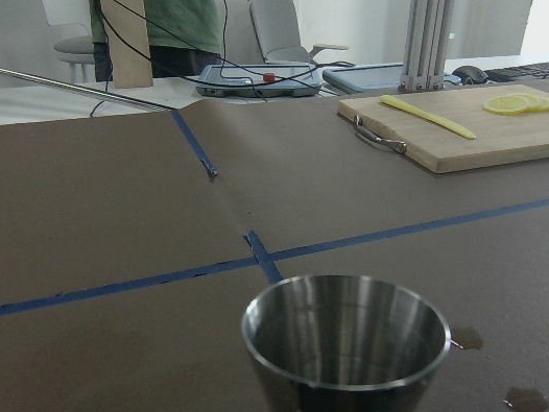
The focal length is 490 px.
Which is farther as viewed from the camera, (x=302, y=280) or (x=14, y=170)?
(x=14, y=170)

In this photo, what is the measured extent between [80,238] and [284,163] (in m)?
0.219

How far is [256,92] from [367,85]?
0.265 meters

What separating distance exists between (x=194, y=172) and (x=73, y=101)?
752mm

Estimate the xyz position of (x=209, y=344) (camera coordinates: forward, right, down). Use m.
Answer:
(0.272, -0.037, 0.078)

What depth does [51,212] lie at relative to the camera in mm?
416

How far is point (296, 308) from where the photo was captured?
0.651ft

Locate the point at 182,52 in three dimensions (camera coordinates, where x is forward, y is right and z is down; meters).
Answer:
(1.522, -0.283, -0.471)

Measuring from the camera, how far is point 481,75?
4.263ft

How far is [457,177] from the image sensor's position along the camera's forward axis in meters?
0.477

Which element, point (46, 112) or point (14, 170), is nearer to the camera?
point (14, 170)

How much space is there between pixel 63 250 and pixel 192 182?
14.5 cm

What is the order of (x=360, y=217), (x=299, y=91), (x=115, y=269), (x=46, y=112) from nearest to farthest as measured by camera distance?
(x=115, y=269) → (x=360, y=217) → (x=46, y=112) → (x=299, y=91)

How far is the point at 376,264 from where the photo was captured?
1.122 feet

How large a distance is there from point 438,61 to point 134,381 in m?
0.683

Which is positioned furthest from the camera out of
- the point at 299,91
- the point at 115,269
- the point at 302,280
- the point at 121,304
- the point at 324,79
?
the point at 324,79

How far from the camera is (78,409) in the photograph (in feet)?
0.766

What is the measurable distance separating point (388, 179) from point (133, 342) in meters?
0.296

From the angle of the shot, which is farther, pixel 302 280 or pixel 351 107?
pixel 351 107

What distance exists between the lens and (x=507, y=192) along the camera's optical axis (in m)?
0.447

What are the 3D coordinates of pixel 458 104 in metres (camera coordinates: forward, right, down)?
(0.653, 0.250, -0.138)

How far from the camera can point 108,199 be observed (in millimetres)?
438

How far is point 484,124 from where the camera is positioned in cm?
57.8
